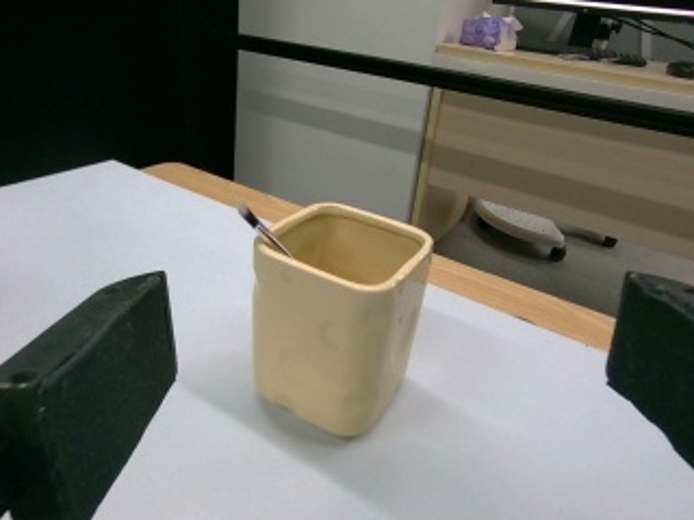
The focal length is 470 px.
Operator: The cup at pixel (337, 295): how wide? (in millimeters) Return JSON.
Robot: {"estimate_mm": 95}
